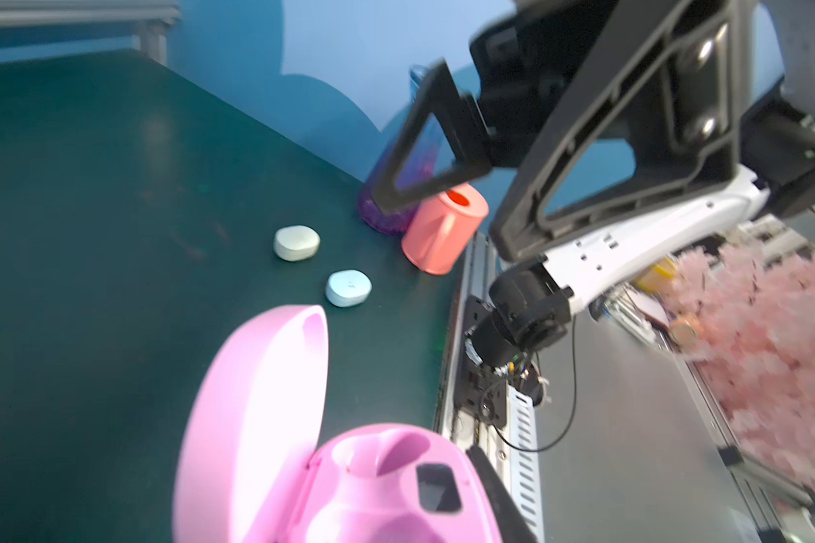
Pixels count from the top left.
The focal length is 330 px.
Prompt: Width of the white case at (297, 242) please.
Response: 6.1 cm.

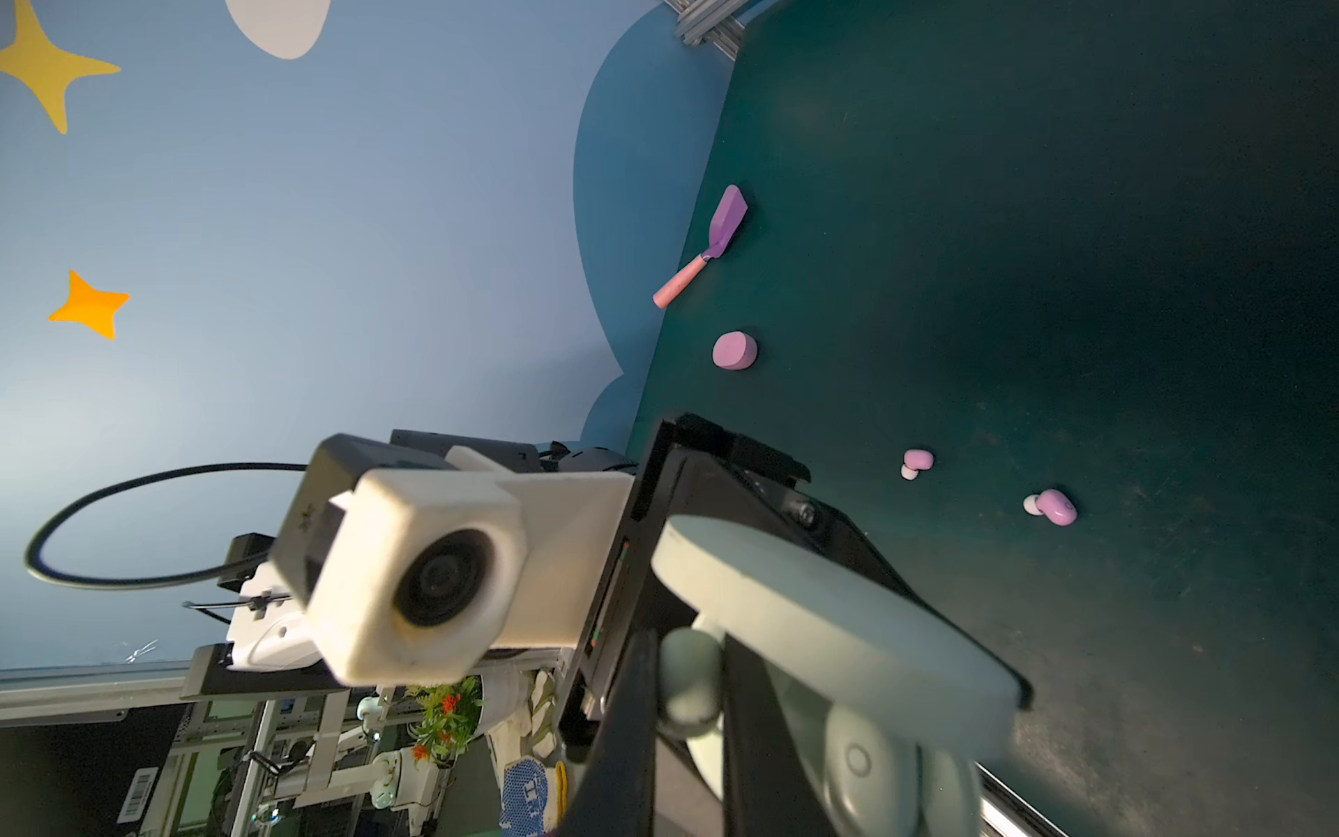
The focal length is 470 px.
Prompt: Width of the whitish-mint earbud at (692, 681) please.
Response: 1.0 cm.

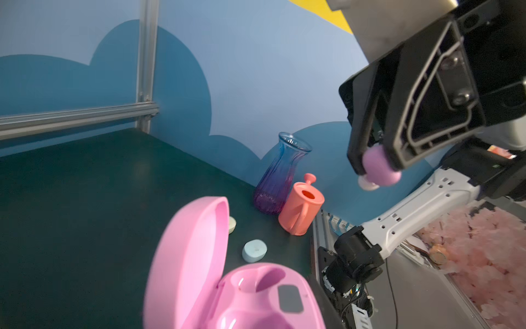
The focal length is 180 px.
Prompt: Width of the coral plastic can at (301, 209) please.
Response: 8.9 cm.

